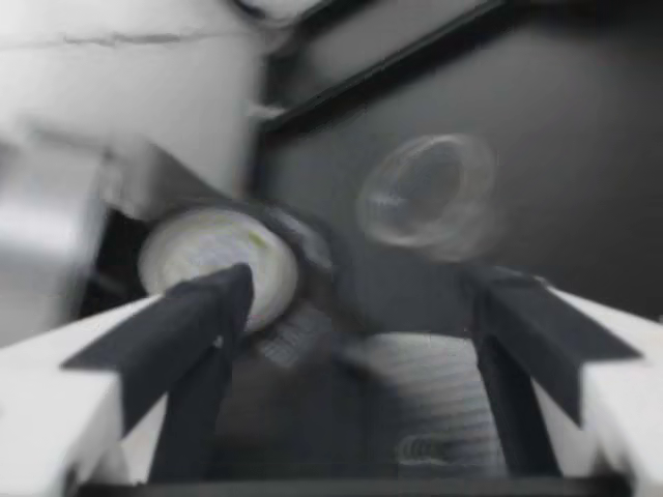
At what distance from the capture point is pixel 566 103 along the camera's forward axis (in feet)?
1.70

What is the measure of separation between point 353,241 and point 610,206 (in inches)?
9.14

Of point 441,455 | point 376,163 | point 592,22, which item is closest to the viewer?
point 441,455

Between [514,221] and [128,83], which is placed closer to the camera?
[514,221]

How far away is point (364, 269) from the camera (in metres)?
0.58

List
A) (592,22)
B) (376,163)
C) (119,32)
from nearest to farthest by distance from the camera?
(592,22), (376,163), (119,32)

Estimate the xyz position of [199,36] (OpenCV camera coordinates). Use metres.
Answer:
(-0.190, -0.260, 0.822)

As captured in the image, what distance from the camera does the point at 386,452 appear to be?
1.543 ft

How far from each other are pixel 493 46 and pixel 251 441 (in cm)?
41.0

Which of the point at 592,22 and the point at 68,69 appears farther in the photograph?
the point at 68,69

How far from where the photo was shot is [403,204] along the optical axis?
58.4 cm

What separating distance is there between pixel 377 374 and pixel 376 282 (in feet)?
0.31

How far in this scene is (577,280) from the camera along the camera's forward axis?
454 millimetres

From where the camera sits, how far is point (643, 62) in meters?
0.49

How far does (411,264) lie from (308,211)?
15.7cm

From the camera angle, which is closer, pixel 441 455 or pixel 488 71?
pixel 441 455

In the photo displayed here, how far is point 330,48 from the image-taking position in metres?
0.76

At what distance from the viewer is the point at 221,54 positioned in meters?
0.83

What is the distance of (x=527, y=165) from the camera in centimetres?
51.9

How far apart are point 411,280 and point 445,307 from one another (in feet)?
0.15

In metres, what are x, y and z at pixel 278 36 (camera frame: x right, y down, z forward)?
(-0.094, -0.265, 0.840)

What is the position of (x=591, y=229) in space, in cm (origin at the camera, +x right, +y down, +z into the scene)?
(16.7, -1.1, 46.3)

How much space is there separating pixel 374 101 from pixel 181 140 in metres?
0.24
